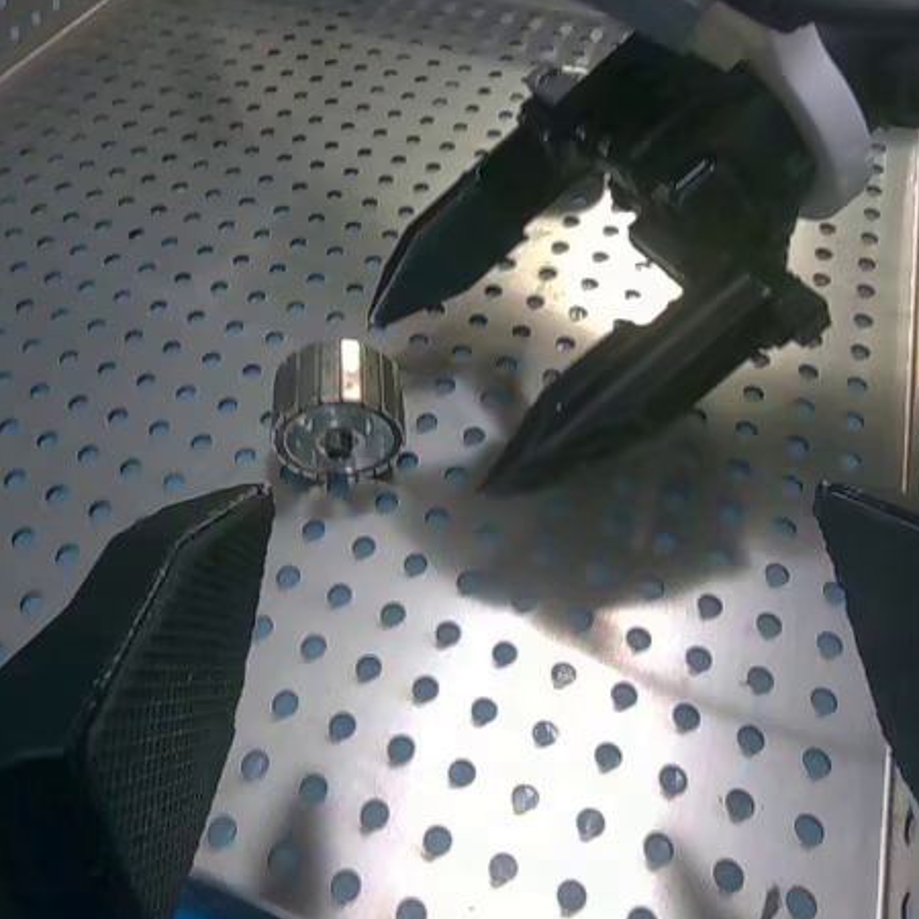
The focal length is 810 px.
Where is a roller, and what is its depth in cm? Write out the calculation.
Location: (337, 413)
Opposite edges: (337, 337), (337, 485)
Apparent span = 485 − 337 = 148 px
Physical span ≈ 4.0 cm
Depth = focal length × physical span ÷ apparent span = 810 × 4.0 ÷ 148 = 21.9 cm
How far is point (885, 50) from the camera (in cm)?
16.8
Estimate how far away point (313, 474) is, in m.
0.22
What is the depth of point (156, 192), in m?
0.30
